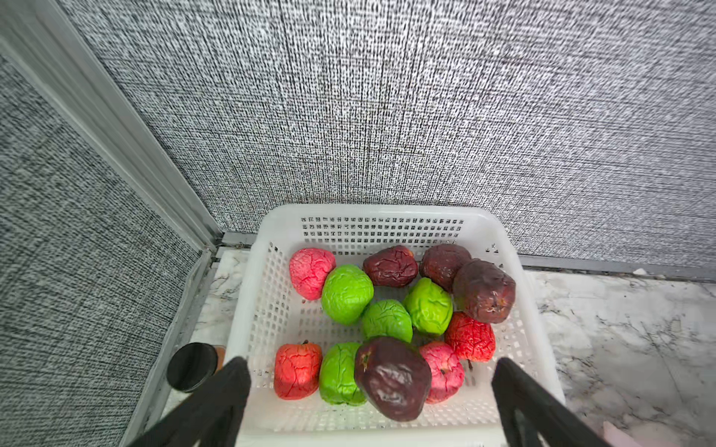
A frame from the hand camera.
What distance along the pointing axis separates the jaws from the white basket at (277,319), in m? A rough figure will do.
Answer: 0.18
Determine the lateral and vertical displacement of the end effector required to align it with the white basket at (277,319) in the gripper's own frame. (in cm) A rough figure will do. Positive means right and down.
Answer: [-12, 17]
